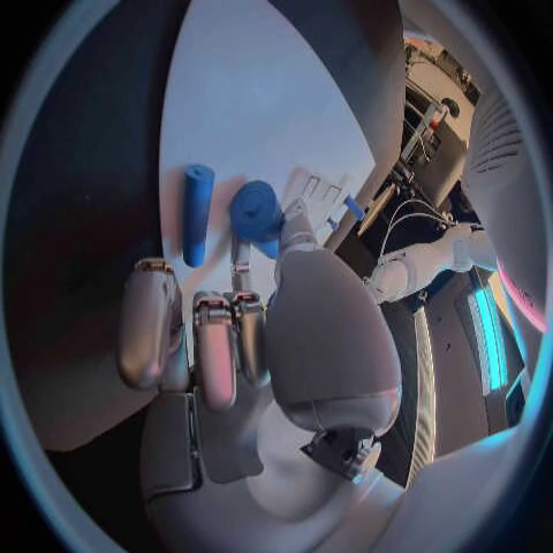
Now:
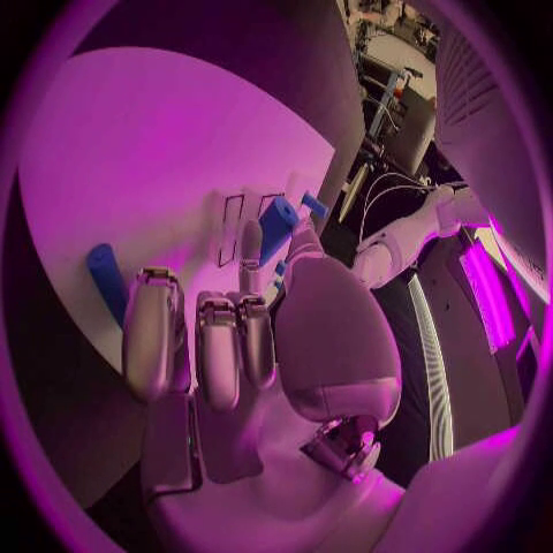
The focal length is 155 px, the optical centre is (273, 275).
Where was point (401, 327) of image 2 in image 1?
[401, 354]
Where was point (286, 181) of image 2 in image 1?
[340, 179]
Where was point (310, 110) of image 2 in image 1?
[369, 127]
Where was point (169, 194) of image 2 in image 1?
[276, 151]
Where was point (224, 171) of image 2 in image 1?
[311, 153]
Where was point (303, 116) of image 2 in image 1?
[363, 131]
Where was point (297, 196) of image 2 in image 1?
[343, 195]
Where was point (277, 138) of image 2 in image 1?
[345, 142]
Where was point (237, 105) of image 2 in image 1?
[332, 107]
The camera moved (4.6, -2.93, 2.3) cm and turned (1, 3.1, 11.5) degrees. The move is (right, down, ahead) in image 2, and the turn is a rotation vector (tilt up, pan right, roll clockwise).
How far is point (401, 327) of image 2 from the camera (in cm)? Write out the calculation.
Same point in image 1: (401, 354)
Lens distortion: too large to triangulate
Depth ≈ 150.6 cm
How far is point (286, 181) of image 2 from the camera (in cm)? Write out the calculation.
Same point in image 1: (340, 179)
Lens distortion: too large to triangulate
Depth ≈ 17.8 cm
